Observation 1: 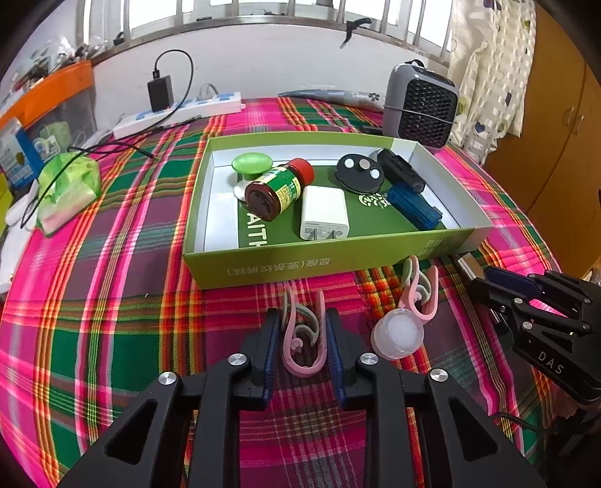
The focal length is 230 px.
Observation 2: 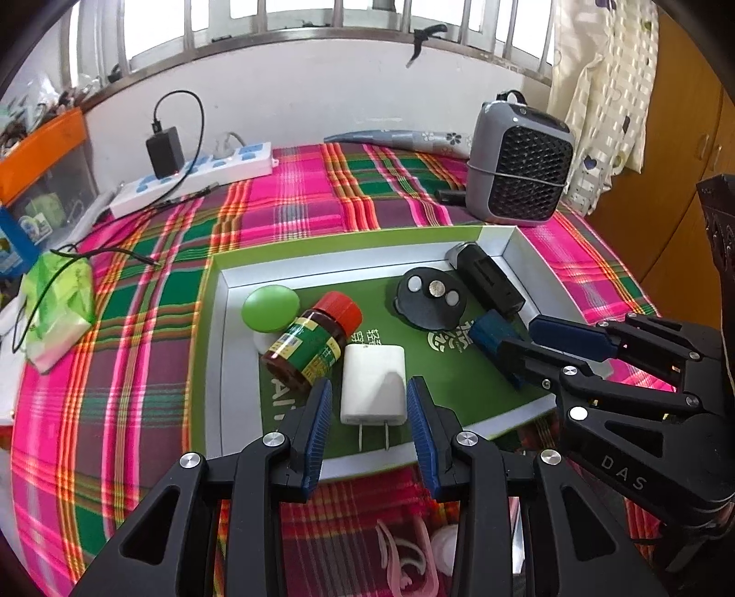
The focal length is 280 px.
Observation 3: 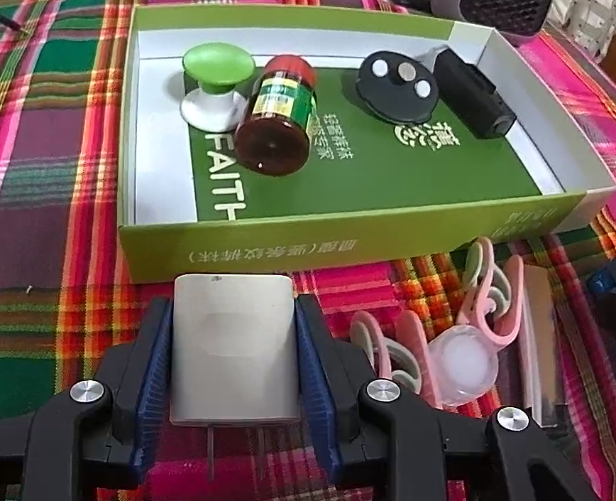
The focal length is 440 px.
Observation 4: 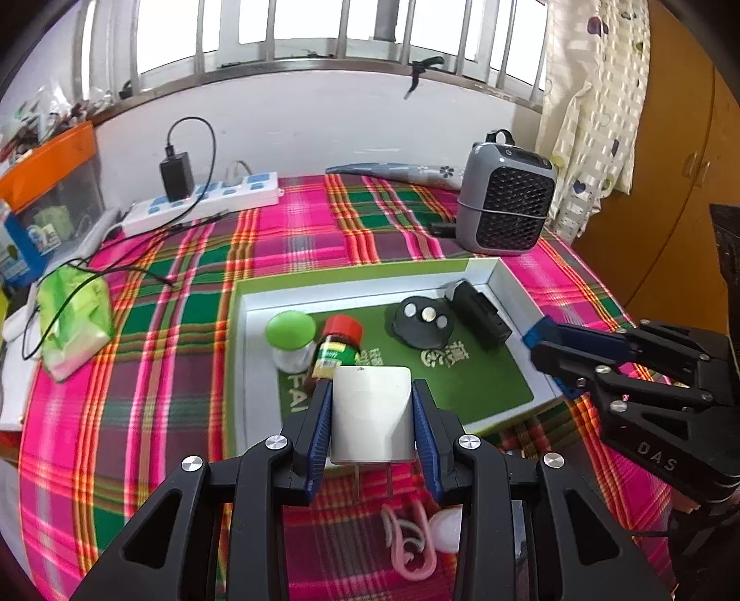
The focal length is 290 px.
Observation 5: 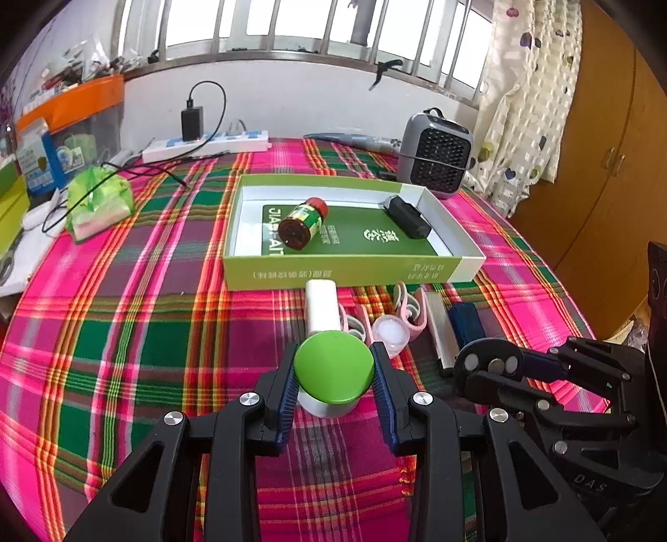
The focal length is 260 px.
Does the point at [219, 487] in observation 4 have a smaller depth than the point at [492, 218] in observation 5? yes
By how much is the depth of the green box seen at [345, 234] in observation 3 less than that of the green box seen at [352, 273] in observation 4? 0.076 meters
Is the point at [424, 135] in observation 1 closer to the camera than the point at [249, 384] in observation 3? no
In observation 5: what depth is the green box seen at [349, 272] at ~0.200 meters
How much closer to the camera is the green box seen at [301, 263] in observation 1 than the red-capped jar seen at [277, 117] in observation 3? 0.034 meters
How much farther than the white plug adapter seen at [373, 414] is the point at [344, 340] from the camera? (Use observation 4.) ~0.076 meters
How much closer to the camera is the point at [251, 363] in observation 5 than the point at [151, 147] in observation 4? 0.210 meters
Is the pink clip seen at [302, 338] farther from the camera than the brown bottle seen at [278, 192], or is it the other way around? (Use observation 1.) the brown bottle
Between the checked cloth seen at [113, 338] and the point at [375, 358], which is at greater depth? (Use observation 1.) the checked cloth seen at [113, 338]
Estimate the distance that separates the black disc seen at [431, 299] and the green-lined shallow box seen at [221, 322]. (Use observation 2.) ~0.138 meters
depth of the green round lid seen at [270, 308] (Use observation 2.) ~0.148 meters
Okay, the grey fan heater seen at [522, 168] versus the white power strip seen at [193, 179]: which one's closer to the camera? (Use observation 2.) the grey fan heater
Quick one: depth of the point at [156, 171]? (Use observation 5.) ~0.330 meters
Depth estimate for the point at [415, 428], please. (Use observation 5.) ~0.068 meters
